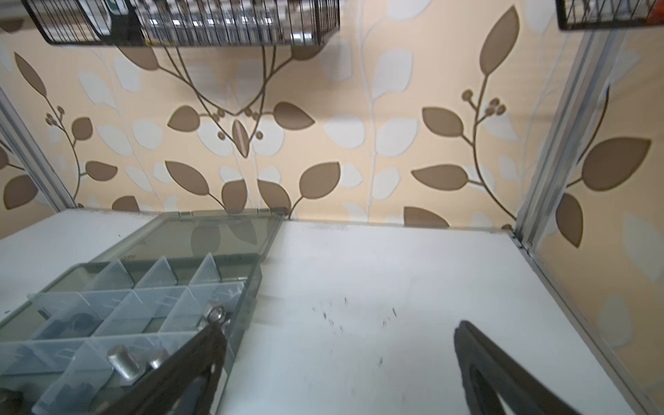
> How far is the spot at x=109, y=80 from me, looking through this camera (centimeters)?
approximately 50.7 centimeters
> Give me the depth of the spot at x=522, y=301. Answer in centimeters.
approximately 32.8 centimeters
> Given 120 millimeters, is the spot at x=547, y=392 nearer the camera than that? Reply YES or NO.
YES
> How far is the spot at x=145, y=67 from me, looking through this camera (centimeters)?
approximately 48.3 centimeters
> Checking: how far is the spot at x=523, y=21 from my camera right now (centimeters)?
approximately 35.6 centimeters
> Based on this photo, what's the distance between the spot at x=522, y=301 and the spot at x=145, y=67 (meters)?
approximately 0.786 meters
